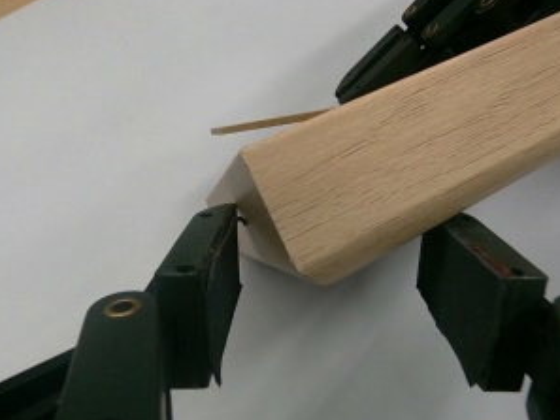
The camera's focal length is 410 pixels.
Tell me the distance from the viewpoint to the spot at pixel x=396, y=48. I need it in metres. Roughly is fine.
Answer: 0.17
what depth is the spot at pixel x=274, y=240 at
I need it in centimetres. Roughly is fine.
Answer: 9
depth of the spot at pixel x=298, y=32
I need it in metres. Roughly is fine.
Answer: 0.29
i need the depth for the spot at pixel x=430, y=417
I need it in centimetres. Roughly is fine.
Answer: 14
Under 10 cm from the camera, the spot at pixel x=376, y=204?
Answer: Yes
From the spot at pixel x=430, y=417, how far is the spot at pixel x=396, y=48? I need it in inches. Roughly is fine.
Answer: 6
